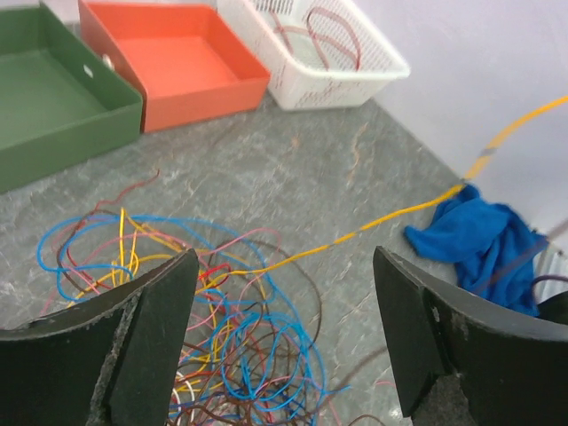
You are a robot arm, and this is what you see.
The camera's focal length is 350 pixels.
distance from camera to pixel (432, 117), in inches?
Estimated at 27.4 in.
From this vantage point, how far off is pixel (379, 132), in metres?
That's 0.649 m.
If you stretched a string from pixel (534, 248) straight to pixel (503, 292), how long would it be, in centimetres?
I get 12.6 cm.
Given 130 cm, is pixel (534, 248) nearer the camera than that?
yes
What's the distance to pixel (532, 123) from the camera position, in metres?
Looks like 0.595 m.
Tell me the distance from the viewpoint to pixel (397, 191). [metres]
Depth: 0.570 m.
